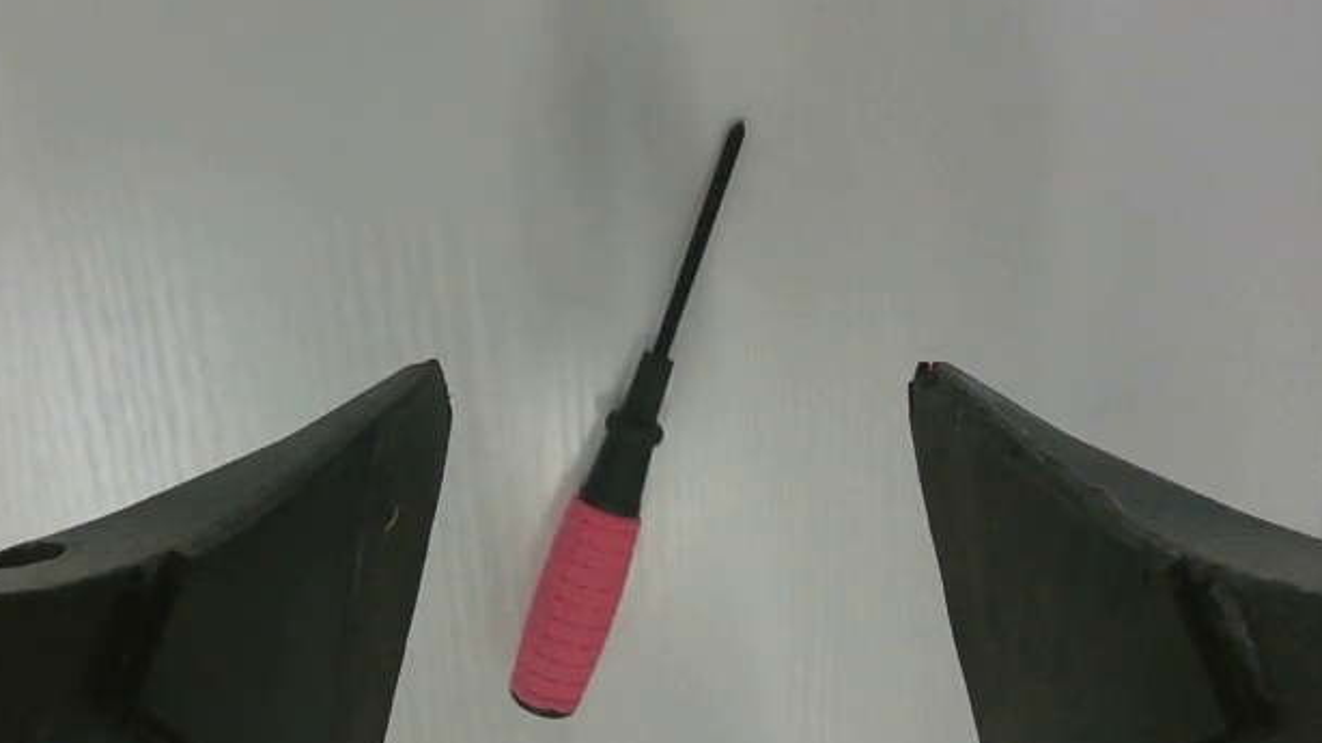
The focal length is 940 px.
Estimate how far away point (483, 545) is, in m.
0.254
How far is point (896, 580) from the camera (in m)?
0.285
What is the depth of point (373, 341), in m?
0.243
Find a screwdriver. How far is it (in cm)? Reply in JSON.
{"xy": [593, 545], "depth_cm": 24.6}
